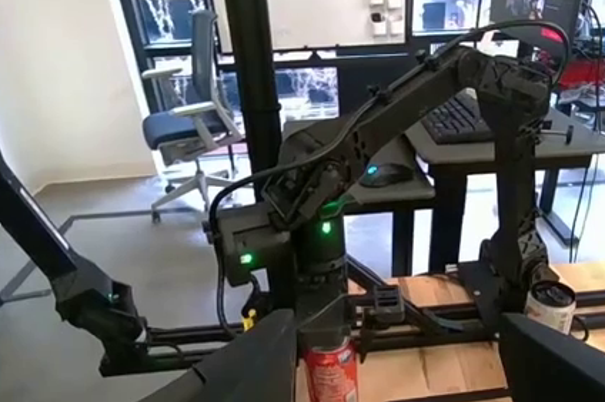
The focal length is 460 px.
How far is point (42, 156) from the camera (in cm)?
329.1
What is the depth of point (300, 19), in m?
2.919
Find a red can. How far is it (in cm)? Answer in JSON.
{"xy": [331, 364], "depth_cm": 54.8}
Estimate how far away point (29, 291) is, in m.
2.327
